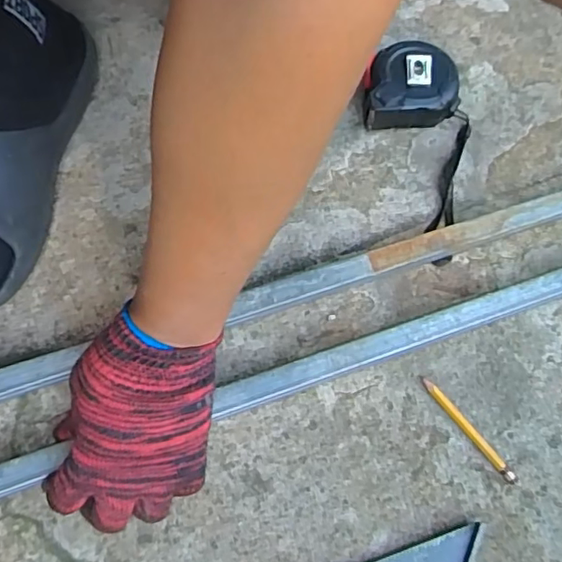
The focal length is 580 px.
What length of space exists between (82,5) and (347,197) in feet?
1.107

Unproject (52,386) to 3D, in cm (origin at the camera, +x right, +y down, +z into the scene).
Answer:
(-17.4, 8.0, 43.9)

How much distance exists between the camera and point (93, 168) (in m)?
0.515

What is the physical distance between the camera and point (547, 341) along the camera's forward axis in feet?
1.538

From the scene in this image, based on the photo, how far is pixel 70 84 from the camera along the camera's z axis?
0.493 metres

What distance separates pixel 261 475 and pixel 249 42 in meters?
0.314

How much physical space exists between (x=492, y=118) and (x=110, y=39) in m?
0.379

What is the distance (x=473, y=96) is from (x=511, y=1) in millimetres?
130

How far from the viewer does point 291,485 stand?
418 millimetres

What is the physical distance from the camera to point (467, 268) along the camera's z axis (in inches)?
19.33

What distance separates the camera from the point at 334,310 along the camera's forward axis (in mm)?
472

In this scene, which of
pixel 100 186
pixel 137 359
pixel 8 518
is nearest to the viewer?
pixel 137 359

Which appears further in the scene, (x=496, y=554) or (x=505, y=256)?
(x=505, y=256)

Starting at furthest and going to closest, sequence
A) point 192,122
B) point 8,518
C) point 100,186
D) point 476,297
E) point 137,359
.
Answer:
point 100,186, point 476,297, point 8,518, point 137,359, point 192,122

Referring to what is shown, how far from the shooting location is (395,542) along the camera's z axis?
406 mm

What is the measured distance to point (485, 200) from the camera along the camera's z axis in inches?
20.29

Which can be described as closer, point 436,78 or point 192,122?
point 192,122

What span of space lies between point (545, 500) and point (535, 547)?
34mm

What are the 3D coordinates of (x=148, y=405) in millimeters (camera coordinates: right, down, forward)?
(-84, 79, 365)

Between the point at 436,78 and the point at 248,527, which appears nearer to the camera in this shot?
the point at 248,527

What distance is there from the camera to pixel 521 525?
41.6 cm

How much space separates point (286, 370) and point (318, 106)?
0.248 m

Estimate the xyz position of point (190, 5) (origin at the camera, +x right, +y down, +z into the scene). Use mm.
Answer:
(-34, -104, 218)
